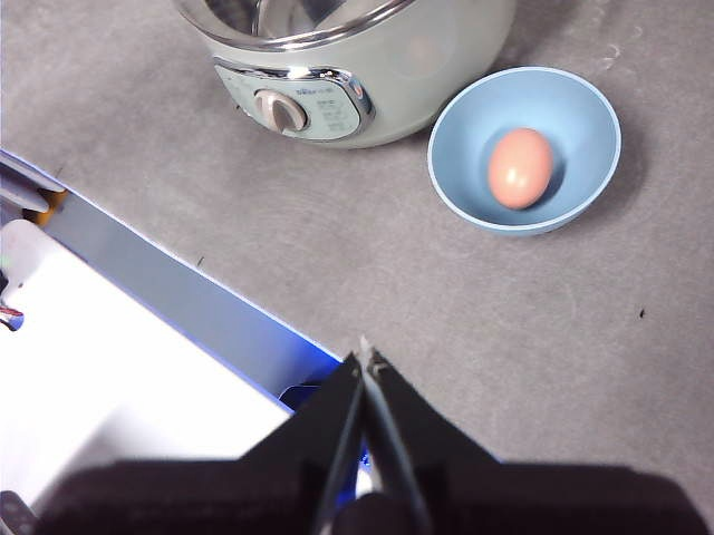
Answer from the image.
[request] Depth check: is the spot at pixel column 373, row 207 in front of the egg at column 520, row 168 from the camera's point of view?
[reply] no
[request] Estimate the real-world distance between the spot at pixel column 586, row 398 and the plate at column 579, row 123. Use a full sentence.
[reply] From the spot at pixel column 586, row 398 to the plate at column 579, row 123 it is 186mm.
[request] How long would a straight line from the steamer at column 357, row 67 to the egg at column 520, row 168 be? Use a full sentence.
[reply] From the steamer at column 357, row 67 to the egg at column 520, row 168 it is 128mm.
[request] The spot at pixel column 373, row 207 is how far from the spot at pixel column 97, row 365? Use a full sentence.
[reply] The spot at pixel column 373, row 207 lies at a distance from the spot at pixel column 97, row 365 of about 279mm.
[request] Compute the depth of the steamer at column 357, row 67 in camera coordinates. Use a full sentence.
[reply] The distance from the camera to the steamer at column 357, row 67 is 321mm.
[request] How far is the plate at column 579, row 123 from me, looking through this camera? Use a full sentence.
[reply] Seen from the camera, the plate at column 579, row 123 lies at a depth of 349mm.
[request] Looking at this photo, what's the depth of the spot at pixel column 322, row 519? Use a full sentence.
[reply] The spot at pixel column 322, row 519 lies at roughly 76mm from the camera.
